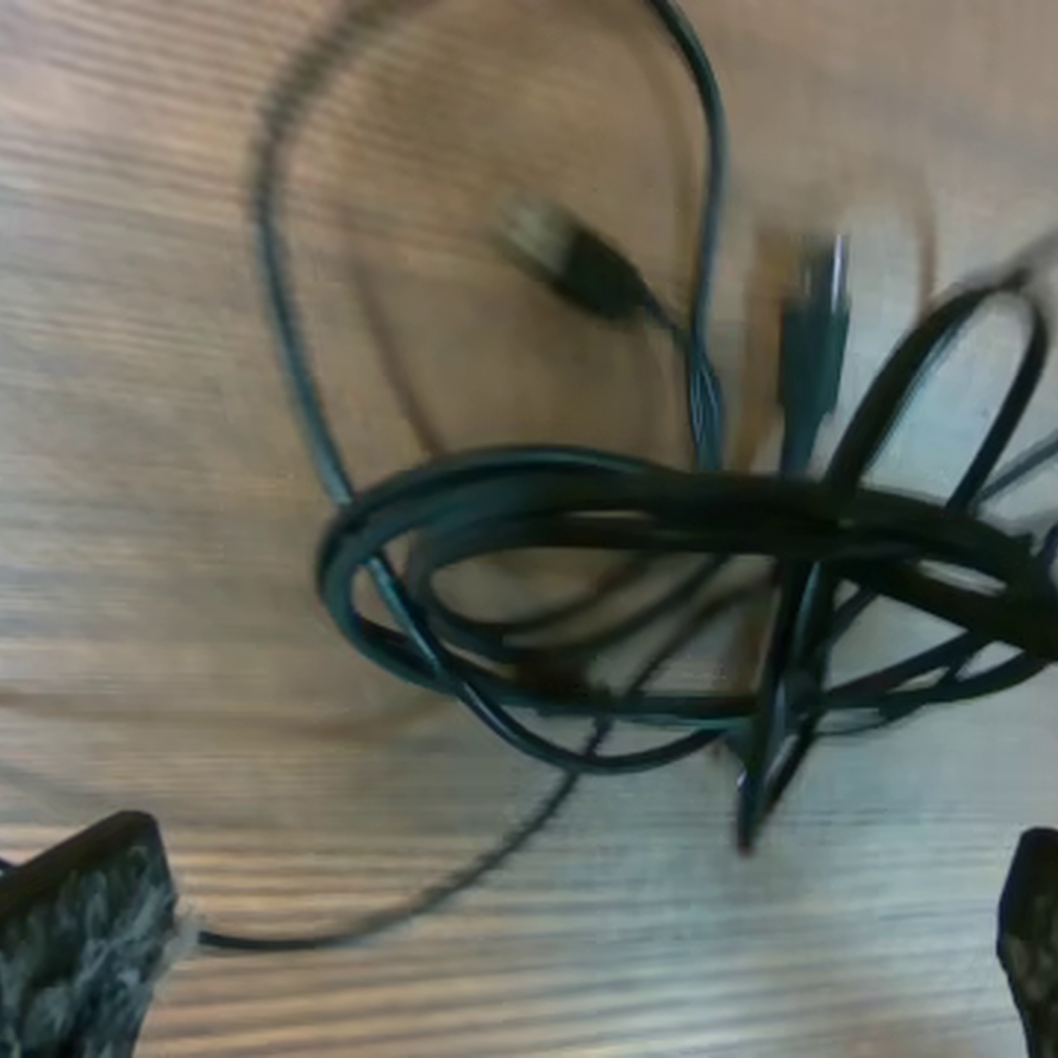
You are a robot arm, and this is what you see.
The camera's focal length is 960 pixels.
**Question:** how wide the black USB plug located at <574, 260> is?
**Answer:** 14 mm

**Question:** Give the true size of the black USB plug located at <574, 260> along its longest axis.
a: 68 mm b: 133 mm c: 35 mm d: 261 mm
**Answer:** c

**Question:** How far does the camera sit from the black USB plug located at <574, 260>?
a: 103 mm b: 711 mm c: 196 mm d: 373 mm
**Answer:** c

